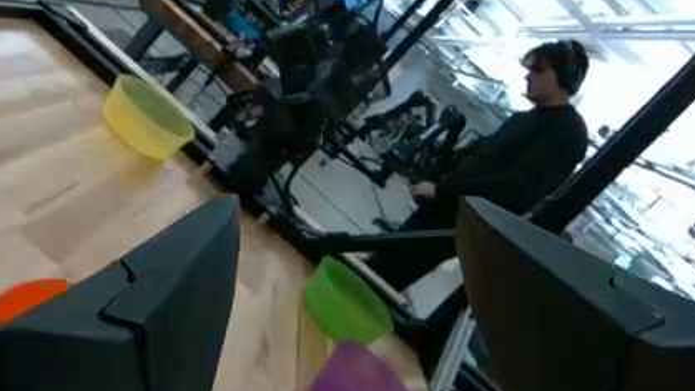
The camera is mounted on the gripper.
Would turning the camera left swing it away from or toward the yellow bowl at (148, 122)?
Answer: toward
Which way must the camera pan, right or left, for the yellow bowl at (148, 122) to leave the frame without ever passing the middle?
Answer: right
